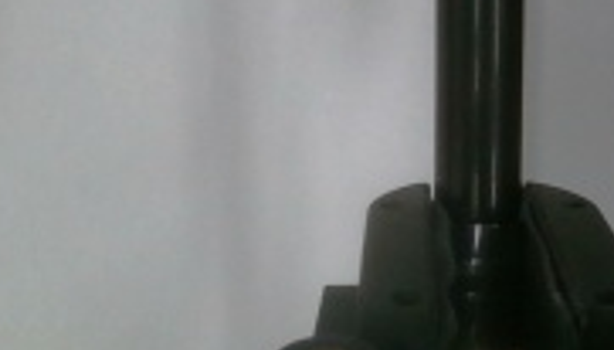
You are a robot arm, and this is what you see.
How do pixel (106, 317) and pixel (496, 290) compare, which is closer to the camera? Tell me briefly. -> Pixel (496, 290), I think.
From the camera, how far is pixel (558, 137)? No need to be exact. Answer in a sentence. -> It's 17 centimeters away.
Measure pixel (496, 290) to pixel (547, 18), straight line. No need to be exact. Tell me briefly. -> approx 11 centimeters
